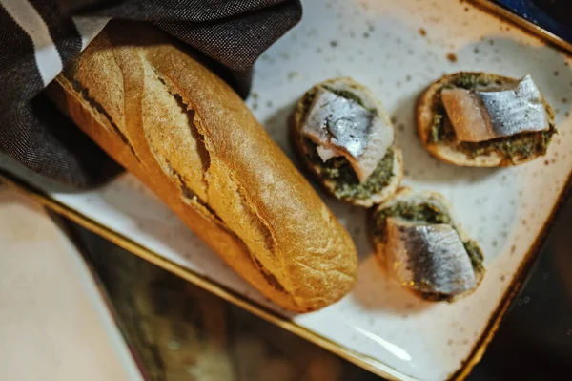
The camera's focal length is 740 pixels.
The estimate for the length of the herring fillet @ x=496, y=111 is 5 cm.
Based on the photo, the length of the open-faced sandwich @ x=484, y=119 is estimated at 7 cm.
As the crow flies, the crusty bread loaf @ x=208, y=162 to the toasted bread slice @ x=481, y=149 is 14 cm.
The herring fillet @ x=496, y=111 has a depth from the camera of 35 cm.
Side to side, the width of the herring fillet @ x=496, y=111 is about 2 cm.
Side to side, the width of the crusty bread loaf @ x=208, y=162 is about 5 cm.
